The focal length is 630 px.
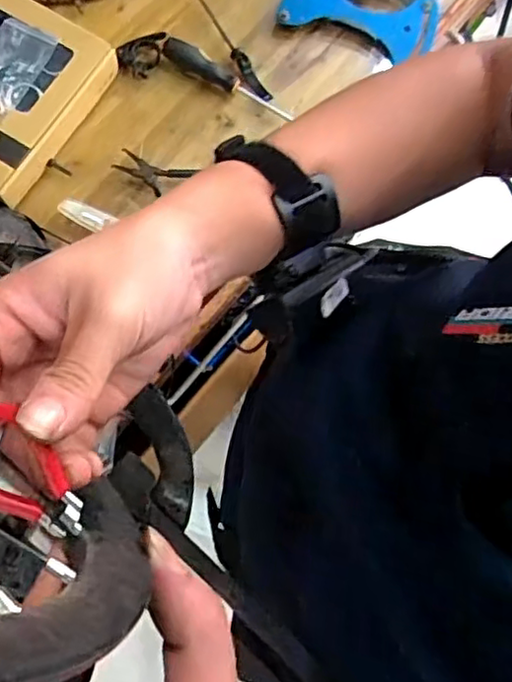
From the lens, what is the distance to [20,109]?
0.657 m

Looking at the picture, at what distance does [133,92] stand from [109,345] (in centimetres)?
59.1

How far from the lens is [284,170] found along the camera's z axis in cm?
31.3

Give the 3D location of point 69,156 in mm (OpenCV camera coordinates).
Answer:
(-226, -223, 701)

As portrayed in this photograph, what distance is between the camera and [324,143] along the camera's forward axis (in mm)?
323

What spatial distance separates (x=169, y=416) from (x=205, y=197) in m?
0.117

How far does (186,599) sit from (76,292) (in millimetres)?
113

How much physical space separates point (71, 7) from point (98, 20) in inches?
1.59

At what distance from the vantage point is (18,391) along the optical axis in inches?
10.02

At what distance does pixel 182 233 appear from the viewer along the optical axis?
0.276 m

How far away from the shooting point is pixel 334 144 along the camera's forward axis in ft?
1.061

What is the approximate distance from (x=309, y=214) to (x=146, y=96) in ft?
1.650

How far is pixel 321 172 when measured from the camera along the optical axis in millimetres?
318

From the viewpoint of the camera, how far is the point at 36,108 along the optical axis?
65.3 cm

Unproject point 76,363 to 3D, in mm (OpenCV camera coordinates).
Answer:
(-68, 7, 228)

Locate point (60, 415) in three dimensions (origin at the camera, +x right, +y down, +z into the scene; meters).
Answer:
(-0.069, 0.024, 0.217)

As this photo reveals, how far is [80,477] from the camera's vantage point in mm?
232
